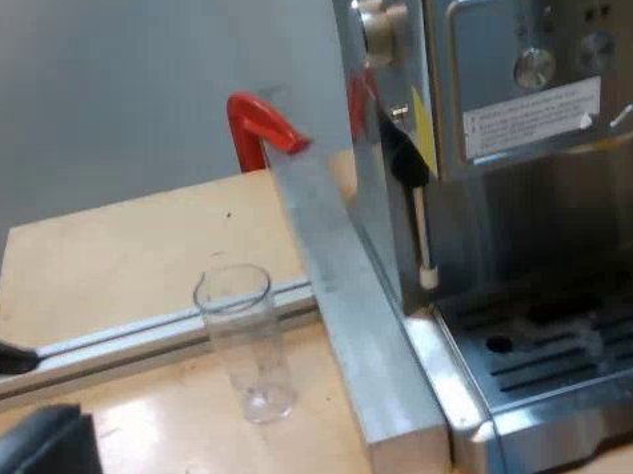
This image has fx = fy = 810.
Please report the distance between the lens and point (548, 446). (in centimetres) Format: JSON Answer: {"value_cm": 48.8}
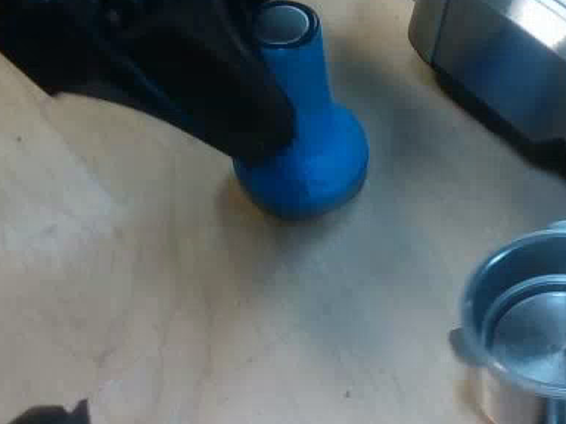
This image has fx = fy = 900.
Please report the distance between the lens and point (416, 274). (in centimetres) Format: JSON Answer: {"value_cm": 30.8}
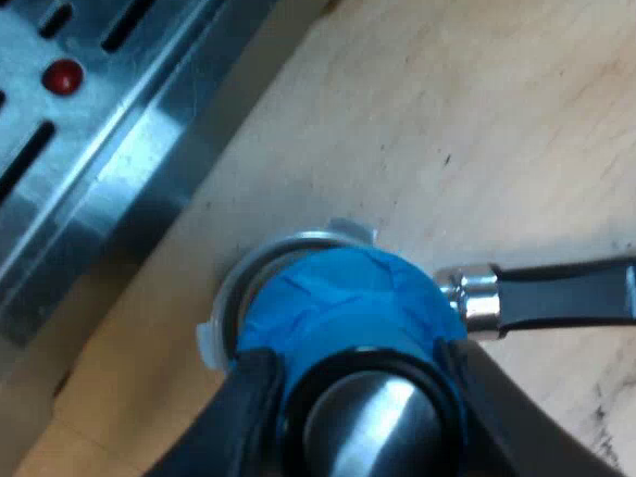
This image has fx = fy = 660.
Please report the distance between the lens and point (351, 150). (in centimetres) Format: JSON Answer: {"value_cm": 24.0}
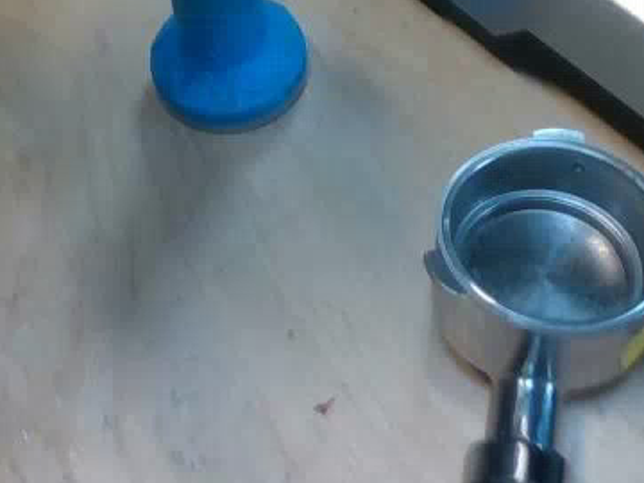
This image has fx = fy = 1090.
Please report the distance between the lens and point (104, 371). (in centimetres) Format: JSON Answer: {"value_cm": 30.6}
